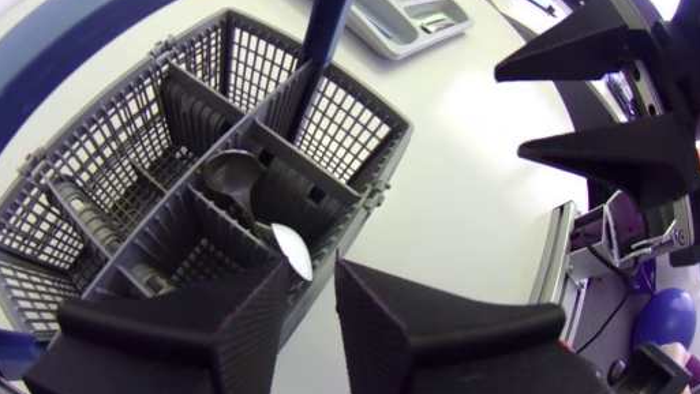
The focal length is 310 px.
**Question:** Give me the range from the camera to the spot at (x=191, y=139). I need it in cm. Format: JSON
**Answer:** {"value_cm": 18.9}

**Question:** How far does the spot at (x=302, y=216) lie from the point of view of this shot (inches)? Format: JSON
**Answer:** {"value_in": 7.5}

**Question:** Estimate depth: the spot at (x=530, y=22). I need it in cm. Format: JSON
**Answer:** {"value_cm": 76.7}

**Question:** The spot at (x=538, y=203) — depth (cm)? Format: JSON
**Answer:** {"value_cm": 39.1}

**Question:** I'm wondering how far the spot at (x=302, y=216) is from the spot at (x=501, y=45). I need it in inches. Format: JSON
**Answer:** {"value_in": 24.0}

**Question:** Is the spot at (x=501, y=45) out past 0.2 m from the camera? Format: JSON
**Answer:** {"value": true}

